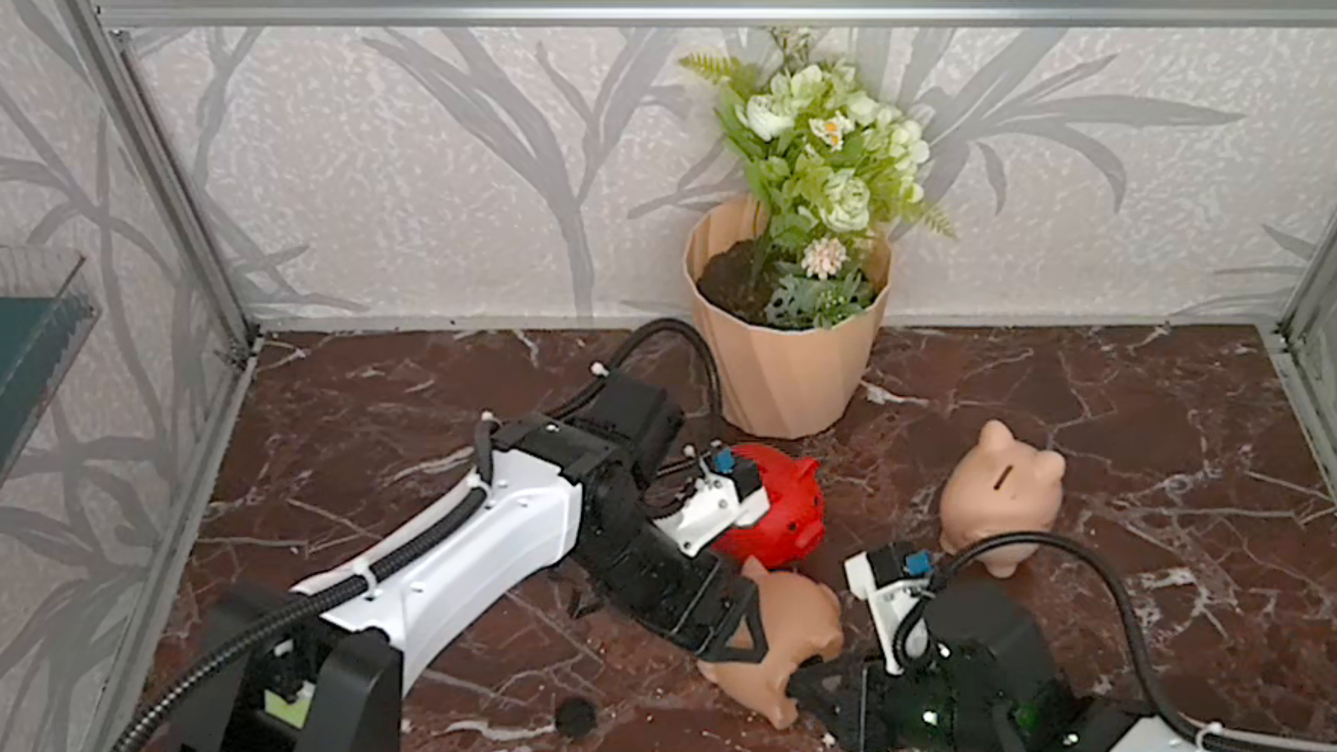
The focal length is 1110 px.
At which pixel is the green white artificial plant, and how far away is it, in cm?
(828, 198), 94.0 cm
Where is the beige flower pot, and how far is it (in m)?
(791, 330), 0.980 m
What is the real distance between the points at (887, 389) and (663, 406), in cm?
46.0
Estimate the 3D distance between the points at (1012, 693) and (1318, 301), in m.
0.786
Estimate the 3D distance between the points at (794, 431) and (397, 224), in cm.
47.0
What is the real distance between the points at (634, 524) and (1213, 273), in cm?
79.7
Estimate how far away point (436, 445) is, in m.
1.129
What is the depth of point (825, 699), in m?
0.844
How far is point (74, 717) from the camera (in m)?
0.976
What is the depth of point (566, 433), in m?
0.686
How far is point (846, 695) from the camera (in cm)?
78.8
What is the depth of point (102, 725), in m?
0.987
